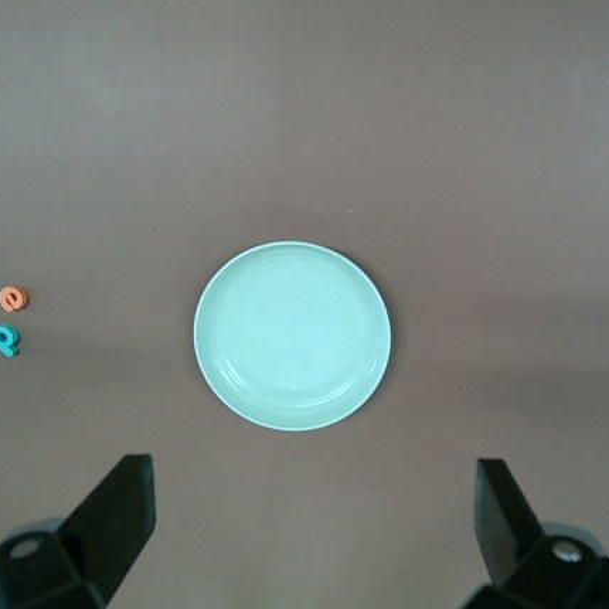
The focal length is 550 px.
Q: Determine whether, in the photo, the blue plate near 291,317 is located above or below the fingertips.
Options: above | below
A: above
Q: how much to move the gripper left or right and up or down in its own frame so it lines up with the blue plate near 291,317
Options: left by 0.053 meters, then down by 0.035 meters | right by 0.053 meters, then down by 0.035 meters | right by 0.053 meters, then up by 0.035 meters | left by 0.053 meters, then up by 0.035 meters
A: left by 0.053 meters, then down by 0.035 meters
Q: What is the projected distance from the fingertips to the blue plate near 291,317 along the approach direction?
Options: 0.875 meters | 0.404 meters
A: 0.404 meters
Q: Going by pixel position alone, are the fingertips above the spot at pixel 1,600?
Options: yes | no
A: yes
